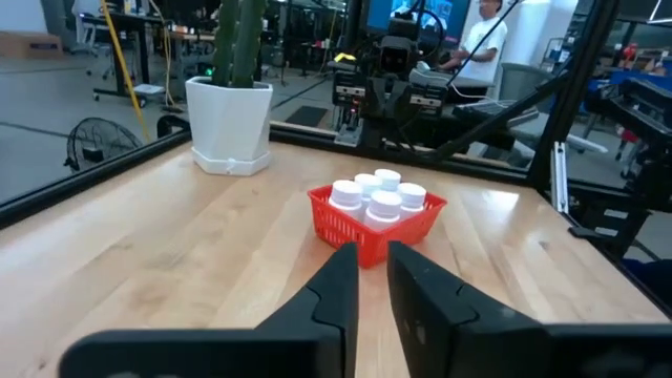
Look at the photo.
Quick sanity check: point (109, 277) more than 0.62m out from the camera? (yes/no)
No

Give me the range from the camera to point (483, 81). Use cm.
134.8cm

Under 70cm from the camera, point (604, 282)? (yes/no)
Yes

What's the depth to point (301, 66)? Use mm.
4775mm

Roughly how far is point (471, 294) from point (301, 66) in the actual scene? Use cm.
506.5cm

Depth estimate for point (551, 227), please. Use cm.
55.6cm

